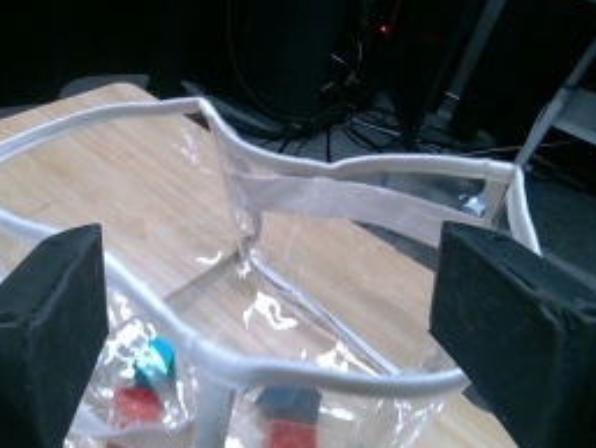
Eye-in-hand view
Between the spot at pixel (573, 212) and the spot at pixel (96, 12), the lens is nearest to the spot at pixel (96, 12).
The spot at pixel (263, 372) appears at a camera distance of 0.14 meters.
From the look of it, the spot at pixel (205, 49) is 1.66 meters from the camera.
The camera is separated from the spot at pixel (179, 268) by 0.43 meters.
From where the picture was taken, the spot at pixel (400, 363) is about 0.42 meters away.
The camera is separated from the spot at pixel (221, 381) by 0.14 meters.
